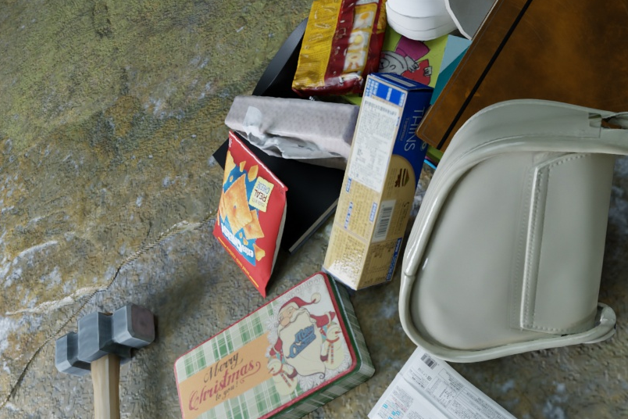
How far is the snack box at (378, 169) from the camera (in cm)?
69.8
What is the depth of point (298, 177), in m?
0.859
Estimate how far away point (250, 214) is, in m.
0.790
